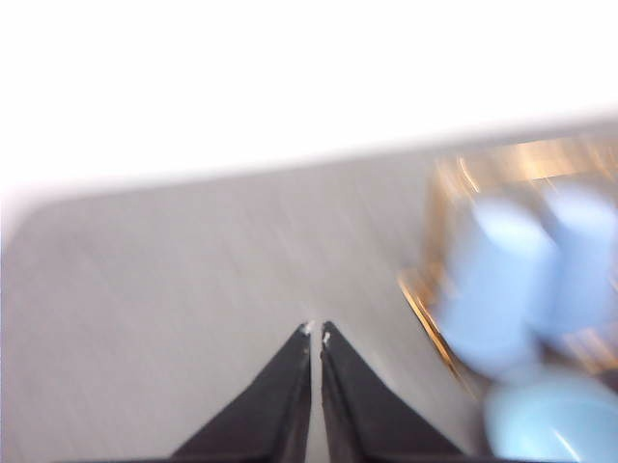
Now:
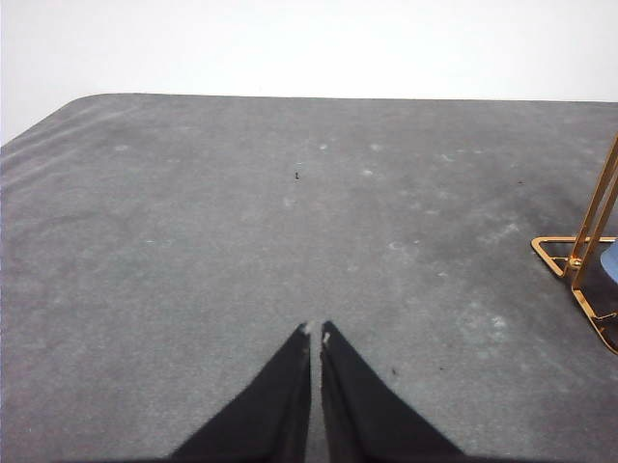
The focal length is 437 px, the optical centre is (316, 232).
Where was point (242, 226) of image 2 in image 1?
[196, 321]
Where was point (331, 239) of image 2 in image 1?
[266, 321]
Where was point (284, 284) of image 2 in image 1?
[236, 369]
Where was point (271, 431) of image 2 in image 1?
on the gripper
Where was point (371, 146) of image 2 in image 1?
[288, 218]
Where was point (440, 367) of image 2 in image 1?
hidden
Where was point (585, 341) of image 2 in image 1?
[440, 373]
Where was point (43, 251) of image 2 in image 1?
[43, 378]
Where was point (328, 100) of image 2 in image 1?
[248, 171]
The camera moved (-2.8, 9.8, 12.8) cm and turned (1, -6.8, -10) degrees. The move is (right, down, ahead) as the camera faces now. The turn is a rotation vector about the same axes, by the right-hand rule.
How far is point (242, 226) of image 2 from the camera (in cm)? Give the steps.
Same point in image 1: (196, 321)
Lens distortion: small
Without the rotation = (196, 321) rotated by (-1, 6.8, 10) degrees = (236, 309)
Shift in y = 309 - 226 = 83 px
Pixels from centre = 309 - 232 = 77 px
Depth = (focal length × move down - pixels from centre × move ahead) / shift = (437 × 9.8 - 77 × 12.8) / 83 = (4282.6 - 985.6) / 83 = 3297 / 83 = 39.7 cm
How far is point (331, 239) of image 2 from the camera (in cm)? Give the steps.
Same point in image 1: (266, 321)
Lens distortion: small
Without the rotation = (266, 321) rotated by (-1, 6.8, 10) degrees = (302, 323)
Shift in y = 323 - 239 = 84 px
Pixels from centre = 323 - 232 = 91 px
Depth = (focal length × move down - pixels from centre × move ahead) / shift = (437 × 9.8 - 91 × 12.8) / 84 = (4282.6 - 1164.8) / 84 = 3117.8 / 84 = 37.1 cm
